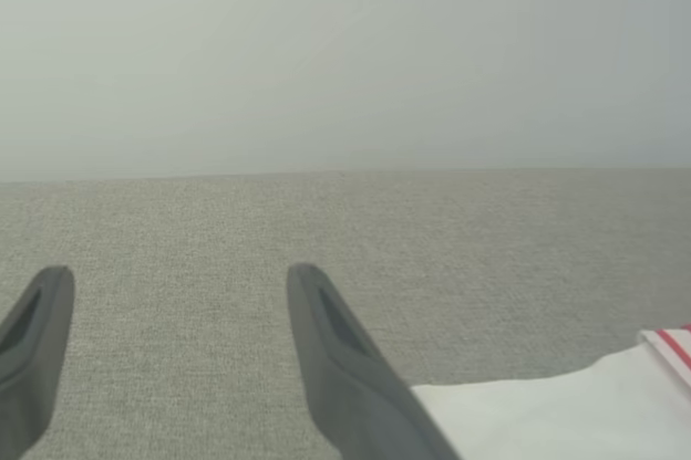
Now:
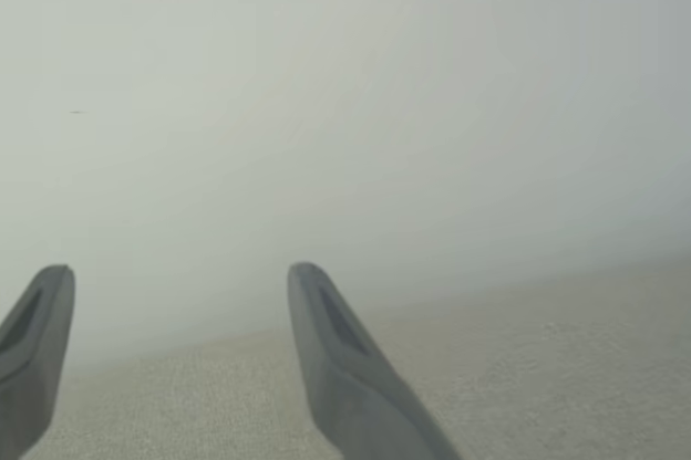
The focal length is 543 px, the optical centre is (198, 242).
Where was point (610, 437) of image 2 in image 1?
[582, 277]
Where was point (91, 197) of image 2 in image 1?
[121, 23]
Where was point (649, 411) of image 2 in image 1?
[625, 265]
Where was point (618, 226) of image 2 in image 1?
[644, 148]
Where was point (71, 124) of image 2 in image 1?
out of view
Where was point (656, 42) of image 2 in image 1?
out of view
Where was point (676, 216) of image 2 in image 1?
out of view
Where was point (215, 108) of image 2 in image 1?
out of view
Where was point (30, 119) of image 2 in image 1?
out of view
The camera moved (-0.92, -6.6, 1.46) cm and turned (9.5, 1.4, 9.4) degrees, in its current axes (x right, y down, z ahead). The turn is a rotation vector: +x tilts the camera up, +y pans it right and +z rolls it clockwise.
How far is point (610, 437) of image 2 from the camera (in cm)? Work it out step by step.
Match in image 1: (582, 277)
Lens distortion: too large to triangulate
Depth by eye ≈ 26.2 cm
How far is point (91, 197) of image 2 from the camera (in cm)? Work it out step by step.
Match in image 1: (121, 23)
Lens distortion: small
With the camera's turn undone = (121, 23) rotated by (-9.5, -1.4, -9.4) degrees = (85, 136)
Shift in y = 136 - 197 = -61 px
Pixels from centre = 136 - 242 = -106 px
Depth = (focal length × move down - pixels from centre × move ahead) / shift = (543 × (-6.6) - (-106) × 1.46) / (-61) = (-3583.8 - (-154.76)) / (-61) = -3429.04 / (-61) = 56.2 cm
